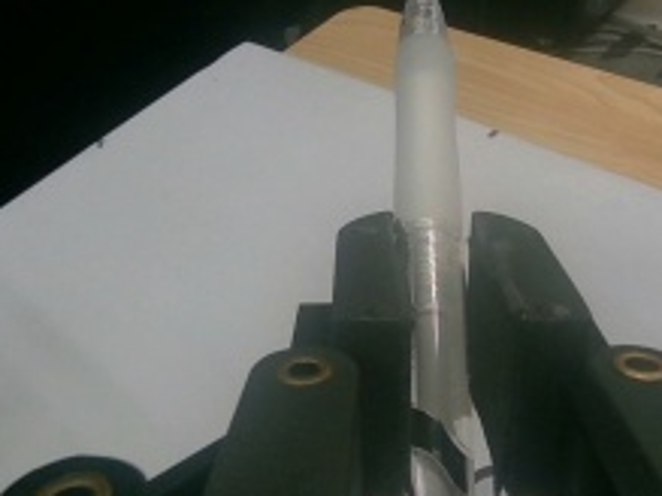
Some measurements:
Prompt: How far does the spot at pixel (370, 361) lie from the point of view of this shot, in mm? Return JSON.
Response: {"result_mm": 80}

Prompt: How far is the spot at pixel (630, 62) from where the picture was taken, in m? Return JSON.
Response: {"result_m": 1.482}

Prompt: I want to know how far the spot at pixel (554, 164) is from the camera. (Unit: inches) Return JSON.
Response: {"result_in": 12.6}

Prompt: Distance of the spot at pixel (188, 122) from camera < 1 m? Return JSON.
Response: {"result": true}

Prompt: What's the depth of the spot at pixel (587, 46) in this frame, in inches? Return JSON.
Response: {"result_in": 61.1}

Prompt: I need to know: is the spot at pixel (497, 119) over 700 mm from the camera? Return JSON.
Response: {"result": false}

